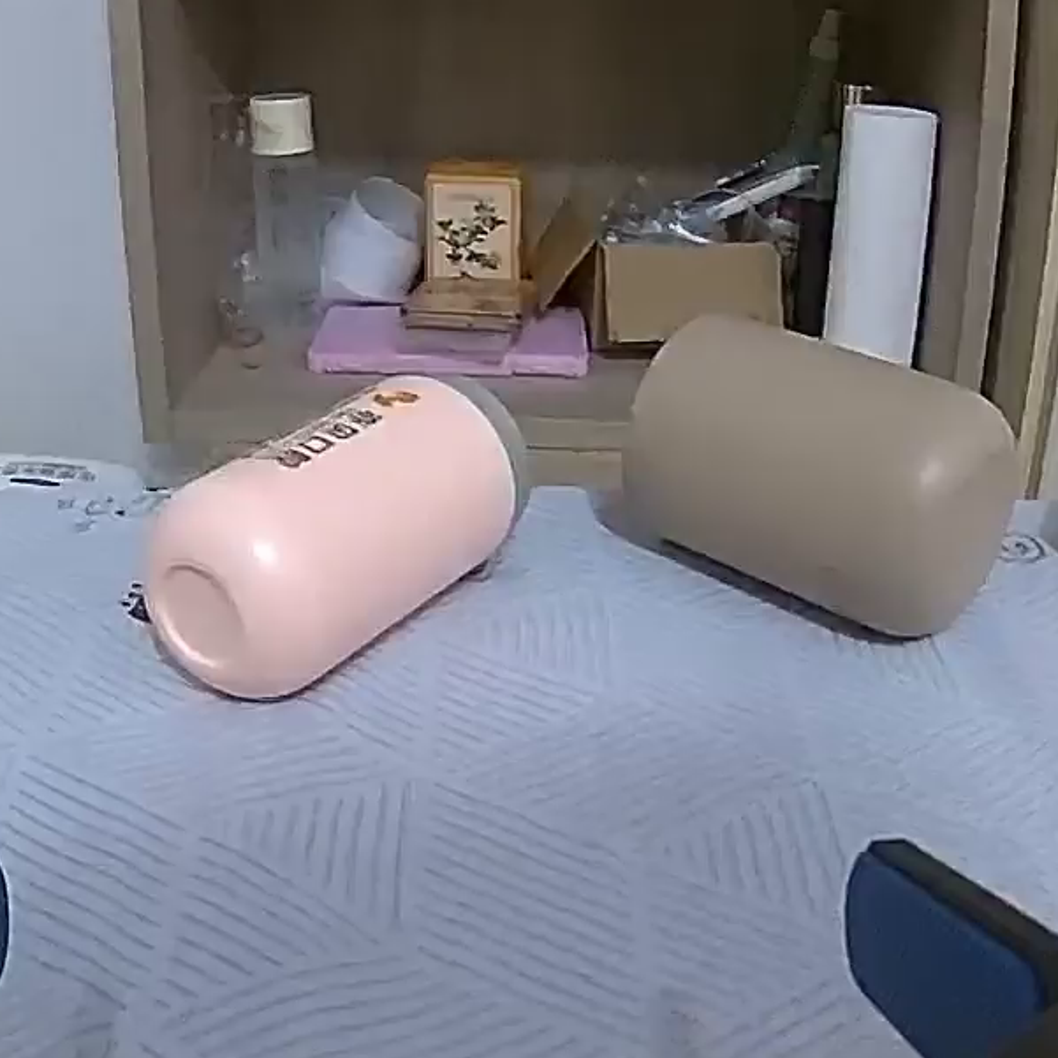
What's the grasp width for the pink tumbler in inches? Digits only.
2.3
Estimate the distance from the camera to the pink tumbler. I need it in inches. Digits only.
13.3
